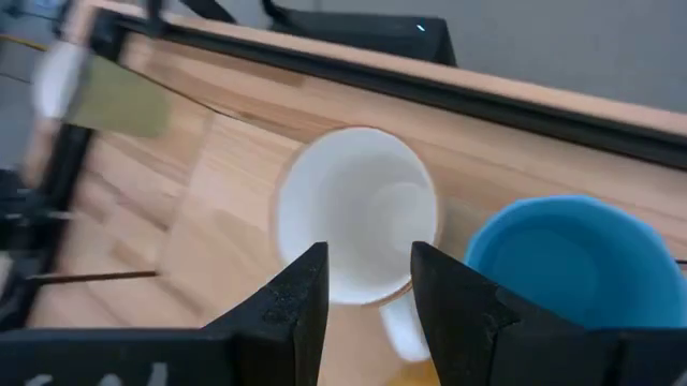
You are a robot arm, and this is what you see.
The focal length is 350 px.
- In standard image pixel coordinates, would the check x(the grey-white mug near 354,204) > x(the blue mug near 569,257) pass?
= no
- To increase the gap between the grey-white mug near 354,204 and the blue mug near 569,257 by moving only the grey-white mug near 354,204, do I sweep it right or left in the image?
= left
